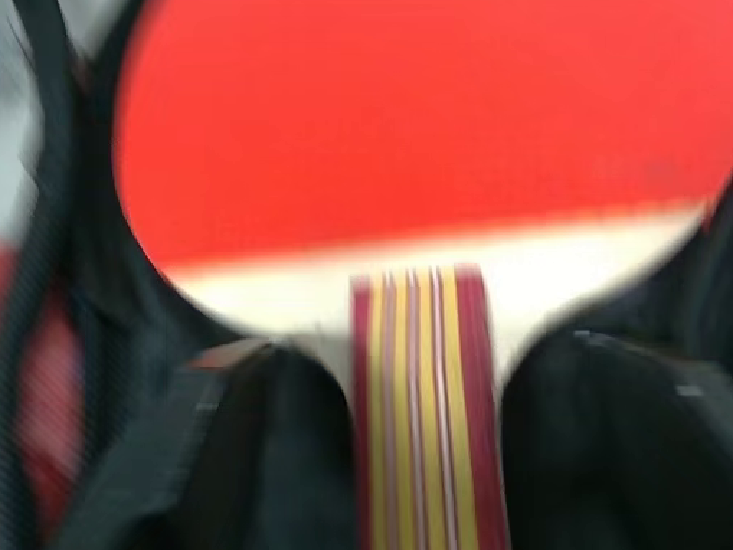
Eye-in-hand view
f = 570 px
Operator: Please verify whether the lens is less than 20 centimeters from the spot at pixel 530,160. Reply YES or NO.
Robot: YES
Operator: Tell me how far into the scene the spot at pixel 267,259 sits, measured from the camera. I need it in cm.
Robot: roughly 11.7 centimeters
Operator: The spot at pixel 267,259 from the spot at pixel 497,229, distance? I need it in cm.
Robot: roughly 4.6 centimeters
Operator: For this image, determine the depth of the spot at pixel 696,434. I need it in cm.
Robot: roughly 7.1 centimeters
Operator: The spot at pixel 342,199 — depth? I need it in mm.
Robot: roughly 120 millimeters
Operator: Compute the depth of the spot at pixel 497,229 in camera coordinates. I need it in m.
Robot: roughly 0.110 meters
